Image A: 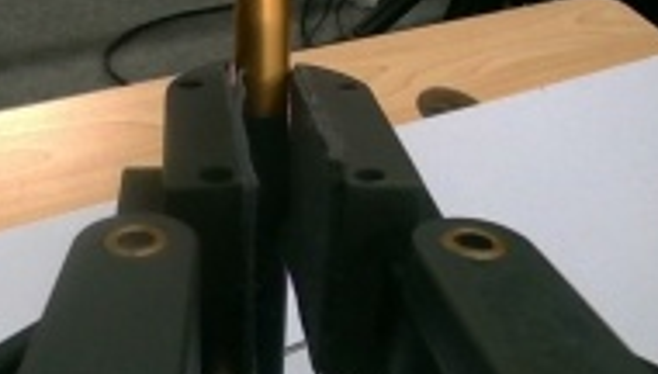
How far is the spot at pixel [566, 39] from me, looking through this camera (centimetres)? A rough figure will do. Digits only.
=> 61
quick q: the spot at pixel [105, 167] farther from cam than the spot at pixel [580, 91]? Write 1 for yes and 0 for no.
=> 0
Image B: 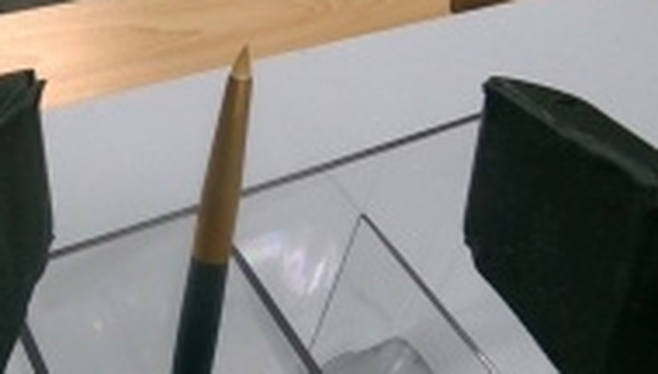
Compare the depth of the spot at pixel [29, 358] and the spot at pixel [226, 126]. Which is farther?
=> spot at pixel [226, 126]
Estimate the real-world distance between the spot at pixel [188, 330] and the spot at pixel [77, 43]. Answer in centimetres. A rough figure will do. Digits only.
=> 26
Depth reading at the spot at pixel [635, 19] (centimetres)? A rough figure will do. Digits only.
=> 44
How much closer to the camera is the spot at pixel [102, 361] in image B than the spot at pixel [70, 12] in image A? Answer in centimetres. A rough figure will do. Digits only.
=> 132
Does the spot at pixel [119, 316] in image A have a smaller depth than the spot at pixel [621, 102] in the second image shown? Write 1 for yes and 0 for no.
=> 1
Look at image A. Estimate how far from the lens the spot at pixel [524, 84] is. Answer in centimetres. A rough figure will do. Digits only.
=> 55
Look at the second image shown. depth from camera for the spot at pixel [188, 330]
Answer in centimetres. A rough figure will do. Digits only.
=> 14
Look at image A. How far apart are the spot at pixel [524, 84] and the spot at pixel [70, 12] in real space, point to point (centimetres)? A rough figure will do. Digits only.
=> 118
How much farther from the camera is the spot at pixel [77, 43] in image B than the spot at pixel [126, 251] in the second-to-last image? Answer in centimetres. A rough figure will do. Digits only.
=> 29
